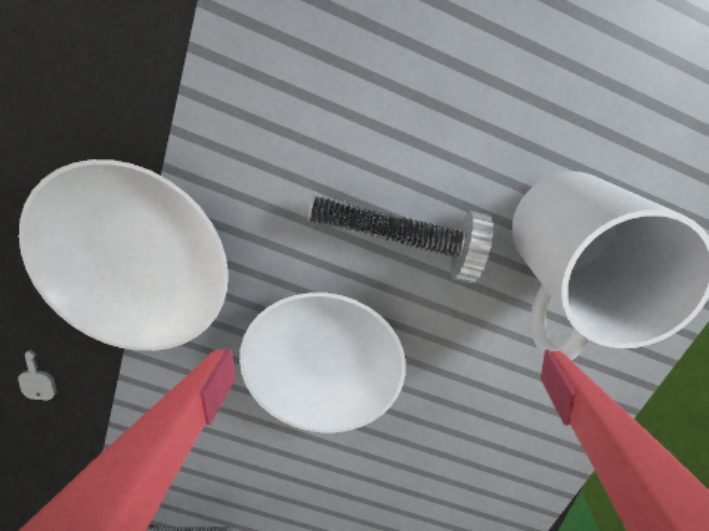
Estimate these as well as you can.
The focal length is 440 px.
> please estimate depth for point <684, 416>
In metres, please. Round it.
0.62 m
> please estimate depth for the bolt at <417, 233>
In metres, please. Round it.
0.29 m
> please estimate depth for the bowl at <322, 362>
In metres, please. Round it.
0.36 m
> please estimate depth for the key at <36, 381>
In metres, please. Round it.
0.40 m
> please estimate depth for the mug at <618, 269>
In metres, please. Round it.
0.28 m
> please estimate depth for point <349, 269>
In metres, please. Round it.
0.34 m
